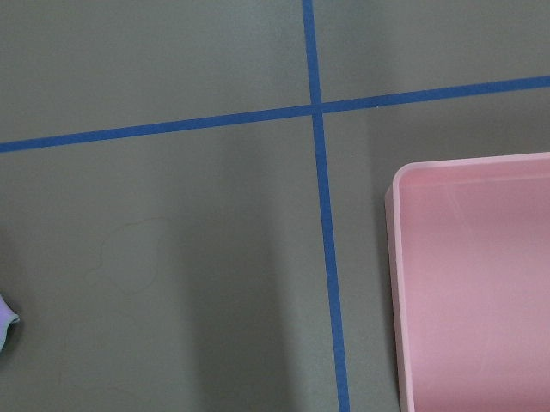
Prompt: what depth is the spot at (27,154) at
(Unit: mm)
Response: Approximately 414 mm.

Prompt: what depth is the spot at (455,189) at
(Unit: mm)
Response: Approximately 361 mm.

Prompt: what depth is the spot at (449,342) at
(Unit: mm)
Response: Approximately 359 mm.

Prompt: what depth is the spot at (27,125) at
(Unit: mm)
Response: Approximately 414 mm.

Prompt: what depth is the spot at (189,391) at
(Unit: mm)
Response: Approximately 390 mm.

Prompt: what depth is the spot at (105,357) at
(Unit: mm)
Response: Approximately 401 mm.

